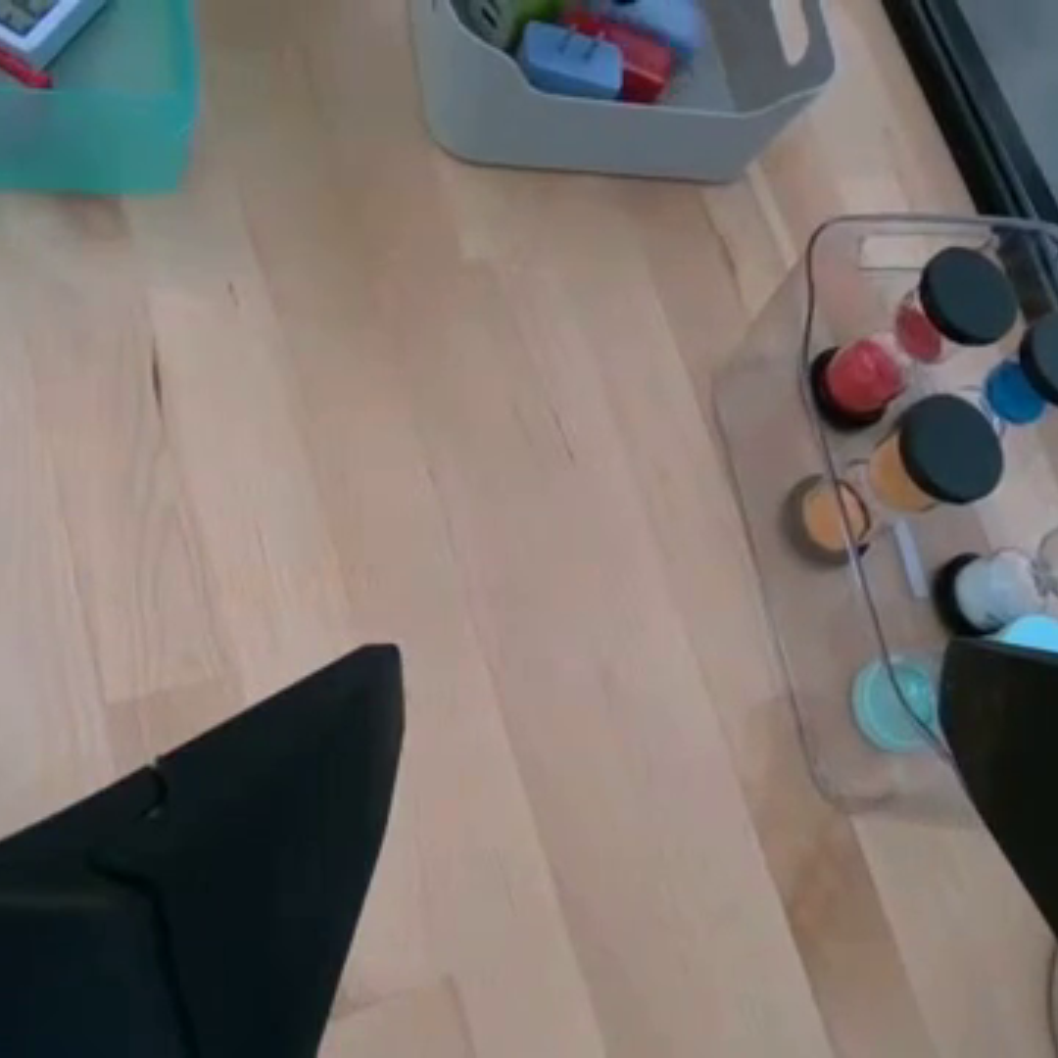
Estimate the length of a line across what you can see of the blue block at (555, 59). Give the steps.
True span ≈ 4.8 cm
Edge pixels: (518, 50), (620, 76)
Span in pixels = √((620 - 518)² + (76 - 50)²) = 105 px
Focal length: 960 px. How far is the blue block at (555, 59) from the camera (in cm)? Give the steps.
Distance = focal length × true span / span in pixels = 960 × 4.8 / 105 = 43.9 cm
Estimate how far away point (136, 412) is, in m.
0.379
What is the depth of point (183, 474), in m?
0.377
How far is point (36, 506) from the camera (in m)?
0.355
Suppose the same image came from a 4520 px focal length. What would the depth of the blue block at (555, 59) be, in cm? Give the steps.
Distance = focal length × true span / span in pixels = 4520 × 4.8 / 105 = 206.6 cm
